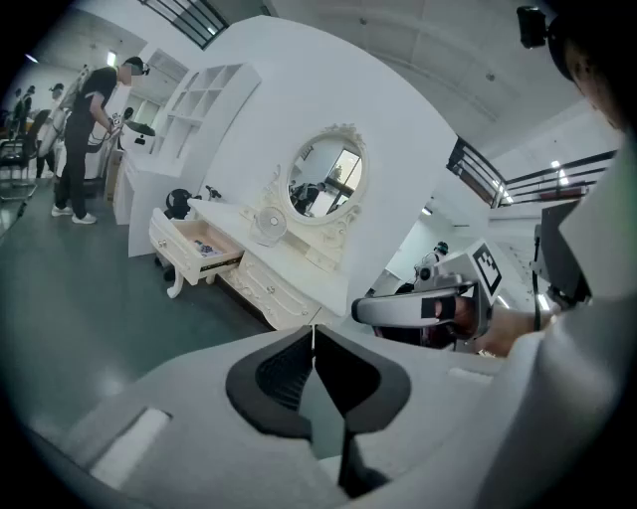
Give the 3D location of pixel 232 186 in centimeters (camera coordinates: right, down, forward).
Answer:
(-68.4, -53.9, 105.2)

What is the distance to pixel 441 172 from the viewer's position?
75.3 cm

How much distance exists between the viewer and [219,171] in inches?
42.66

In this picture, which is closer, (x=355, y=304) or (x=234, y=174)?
(x=355, y=304)

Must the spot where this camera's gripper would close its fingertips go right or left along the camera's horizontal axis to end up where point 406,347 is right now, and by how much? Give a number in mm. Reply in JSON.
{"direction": "right", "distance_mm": 42}

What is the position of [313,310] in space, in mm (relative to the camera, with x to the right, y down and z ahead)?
(-19, 229, 579)

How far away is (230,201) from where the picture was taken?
1065 millimetres

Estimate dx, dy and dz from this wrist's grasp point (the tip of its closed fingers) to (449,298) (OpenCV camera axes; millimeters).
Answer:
(122, -9, 7)

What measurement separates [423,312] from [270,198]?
1.053 metres

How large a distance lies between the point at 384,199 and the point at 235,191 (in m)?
1.087

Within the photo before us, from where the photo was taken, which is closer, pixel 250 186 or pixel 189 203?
pixel 189 203

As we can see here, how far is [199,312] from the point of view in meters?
0.911

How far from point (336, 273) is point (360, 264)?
0.173m

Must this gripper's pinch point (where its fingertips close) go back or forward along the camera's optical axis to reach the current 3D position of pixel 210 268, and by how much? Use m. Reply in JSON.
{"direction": "forward", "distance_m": 0.390}

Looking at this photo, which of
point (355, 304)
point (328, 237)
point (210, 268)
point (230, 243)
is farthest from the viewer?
point (328, 237)

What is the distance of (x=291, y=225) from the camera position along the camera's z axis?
0.965 m

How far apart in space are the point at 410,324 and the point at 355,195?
2.855ft

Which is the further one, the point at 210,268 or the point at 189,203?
the point at 189,203

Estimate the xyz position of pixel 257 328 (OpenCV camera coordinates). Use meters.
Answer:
(-0.496, 0.617, 1.109)

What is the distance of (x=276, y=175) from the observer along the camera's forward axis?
0.946 meters

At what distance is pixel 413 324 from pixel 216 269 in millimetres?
647

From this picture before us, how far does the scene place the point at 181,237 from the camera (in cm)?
42.8

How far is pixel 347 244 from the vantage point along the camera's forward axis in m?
0.926

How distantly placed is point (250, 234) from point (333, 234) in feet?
1.587

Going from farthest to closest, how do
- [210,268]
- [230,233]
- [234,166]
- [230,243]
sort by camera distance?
[234,166], [230,243], [230,233], [210,268]

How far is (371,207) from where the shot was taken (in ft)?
2.850

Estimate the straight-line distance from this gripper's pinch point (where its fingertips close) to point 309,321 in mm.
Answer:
535
